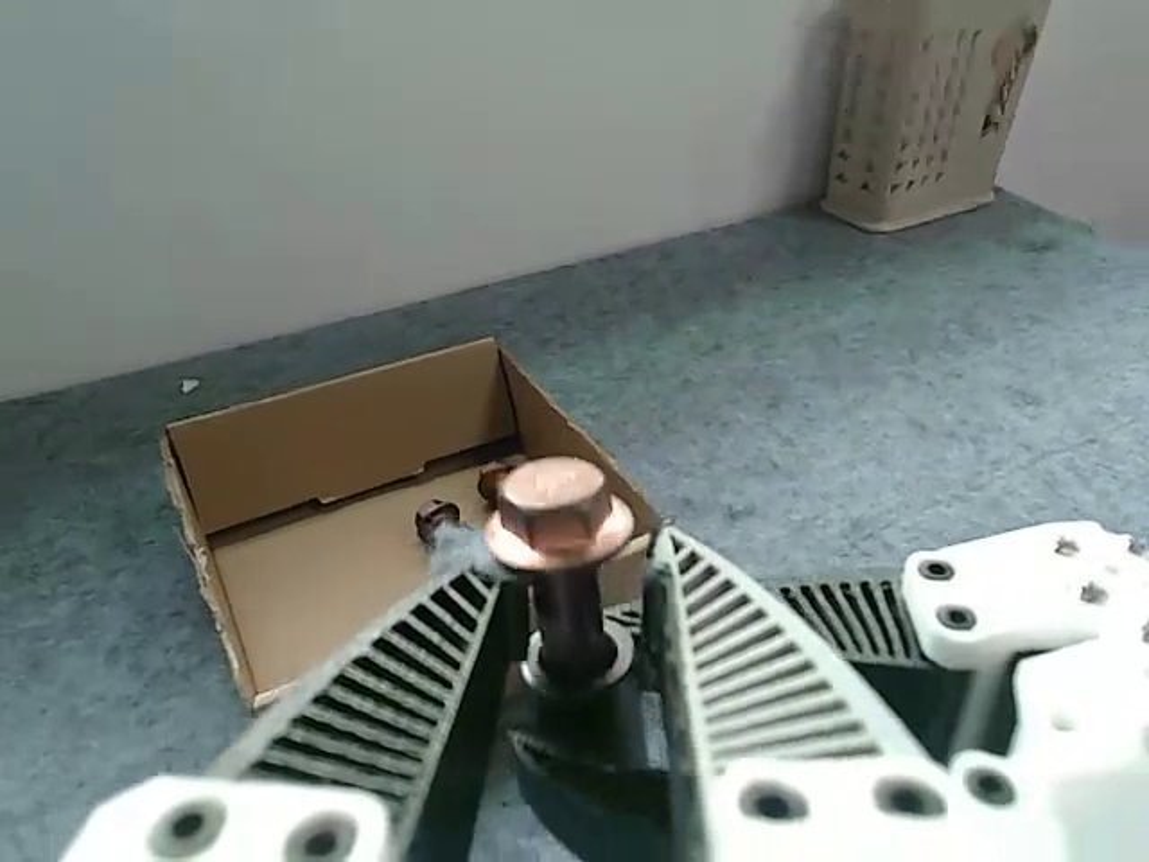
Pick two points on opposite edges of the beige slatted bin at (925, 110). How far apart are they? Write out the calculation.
True size ≈ 14.6 cm
Edge pixels: (837, 100), (1014, 122)
Apparent size = √((1014 - 837)² + (122 - 100)²) = 178 px
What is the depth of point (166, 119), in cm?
41.2
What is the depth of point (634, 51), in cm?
52.4
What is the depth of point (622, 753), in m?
0.125
